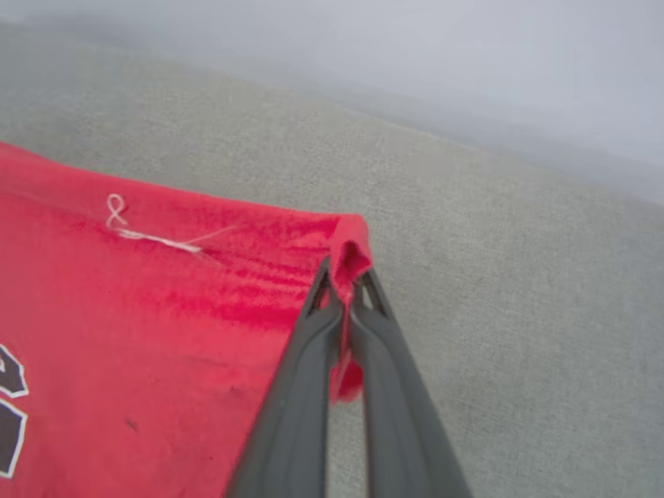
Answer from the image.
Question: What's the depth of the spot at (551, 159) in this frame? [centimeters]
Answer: Approximately 45.5 centimeters.

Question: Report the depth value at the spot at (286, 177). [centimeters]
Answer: It's about 30.6 centimeters away.

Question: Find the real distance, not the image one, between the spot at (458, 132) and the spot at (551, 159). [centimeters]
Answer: The distance is about 13.3 centimeters.

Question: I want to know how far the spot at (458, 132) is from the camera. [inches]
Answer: About 18.6 inches from the camera.

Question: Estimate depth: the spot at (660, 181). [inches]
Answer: I'd estimate 16.5 inches.

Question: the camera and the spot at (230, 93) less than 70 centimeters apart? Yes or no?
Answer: yes

